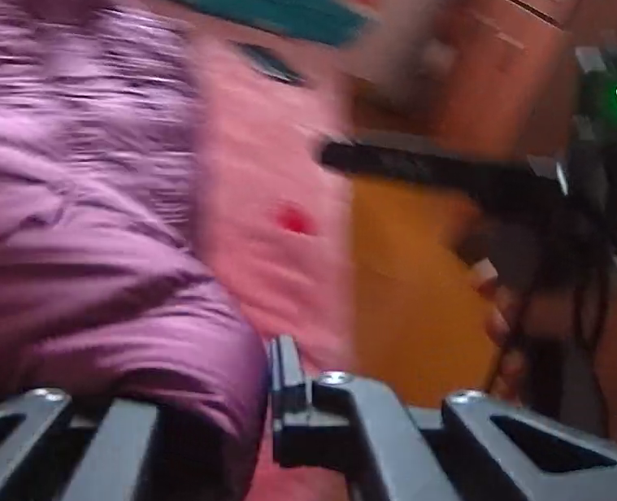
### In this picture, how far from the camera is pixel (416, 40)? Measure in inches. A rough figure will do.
90 inches

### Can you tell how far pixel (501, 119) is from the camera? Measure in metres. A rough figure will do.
1.53 metres

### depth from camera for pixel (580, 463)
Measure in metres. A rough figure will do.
0.08 metres

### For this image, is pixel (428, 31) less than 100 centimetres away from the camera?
no

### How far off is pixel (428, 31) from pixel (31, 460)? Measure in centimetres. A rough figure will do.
243 centimetres

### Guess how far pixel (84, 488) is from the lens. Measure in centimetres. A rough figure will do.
7 centimetres

